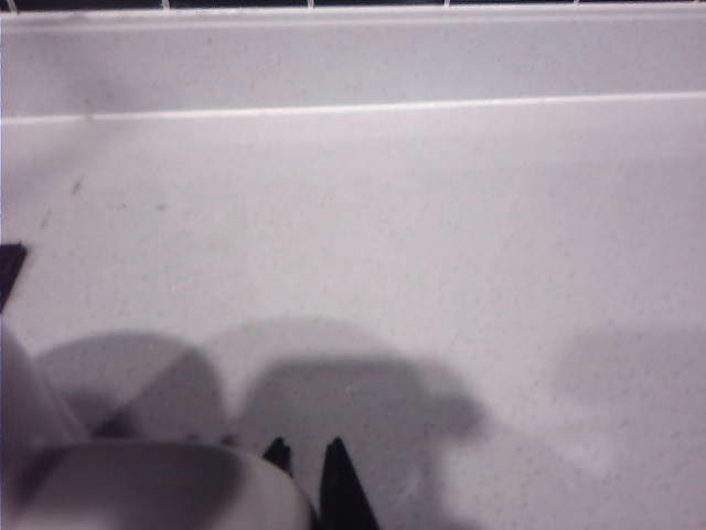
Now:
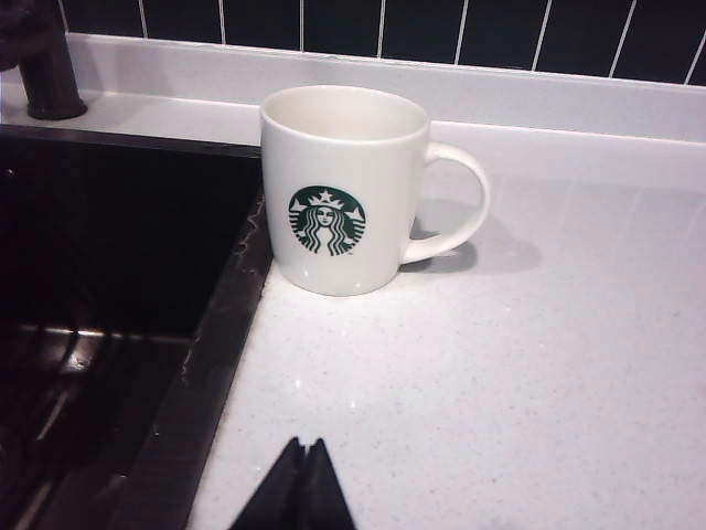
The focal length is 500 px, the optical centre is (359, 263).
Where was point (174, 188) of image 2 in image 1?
out of view
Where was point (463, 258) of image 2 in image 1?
out of view
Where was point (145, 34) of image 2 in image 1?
out of view
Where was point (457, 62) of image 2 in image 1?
[310, 0]
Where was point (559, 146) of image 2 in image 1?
[501, 135]
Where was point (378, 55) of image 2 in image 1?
[163, 3]
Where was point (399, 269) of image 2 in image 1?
out of view
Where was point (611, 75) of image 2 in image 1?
out of view
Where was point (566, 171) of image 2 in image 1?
[516, 205]
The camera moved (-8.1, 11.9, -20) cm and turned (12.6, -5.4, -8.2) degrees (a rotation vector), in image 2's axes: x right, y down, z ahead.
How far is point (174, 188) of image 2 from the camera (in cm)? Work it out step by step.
In image 1: out of view, so can't triangulate
Depth ≈ 42.3 cm
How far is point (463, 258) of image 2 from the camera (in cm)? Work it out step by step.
In image 1: out of view, so can't triangulate
Depth ≈ 31.7 cm
